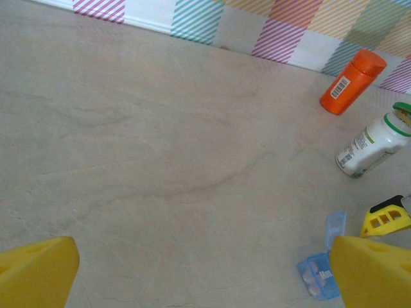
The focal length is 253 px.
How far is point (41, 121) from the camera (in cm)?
28.7
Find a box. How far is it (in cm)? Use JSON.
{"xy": [318, 276], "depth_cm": 24.6}
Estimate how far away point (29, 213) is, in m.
0.224
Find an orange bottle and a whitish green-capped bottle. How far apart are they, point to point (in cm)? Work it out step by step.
Orange bottle: at (352, 83), depth ≈ 43.0 cm
Whitish green-capped bottle: at (375, 144), depth ≈ 33.4 cm
Difference in the image plane ≈ 11.2 cm
Depth difference = 43.0 - 33.4 = 9.6 cm
Straight-line distance = √(difference in the image plane² + depth difference²) = √(11.2² + 9.6²) = 14.8 cm
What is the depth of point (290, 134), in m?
0.404
